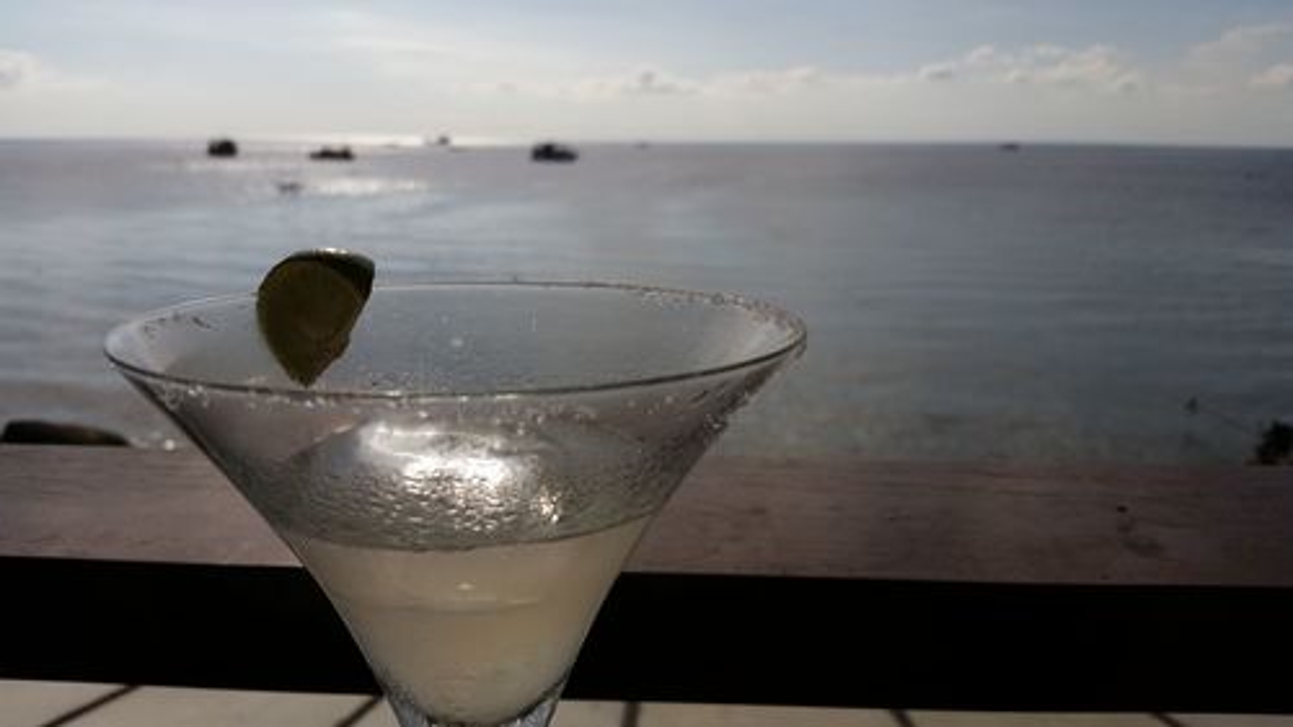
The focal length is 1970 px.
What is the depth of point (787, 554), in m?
0.478
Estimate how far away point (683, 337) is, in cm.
34.3
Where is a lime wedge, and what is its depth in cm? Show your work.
Position in the image: (311, 309)
Opposite edges: (283, 368), (342, 252)
Span in pixels = sqrt((342 - 283)**2 + (368 - 252)**2) = 130 px
True span ~ 2.2 cm
Distance = focal length * true span / span in pixels = 1970 * 2.2 / 130 = 33.3 cm
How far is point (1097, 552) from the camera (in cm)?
47.7
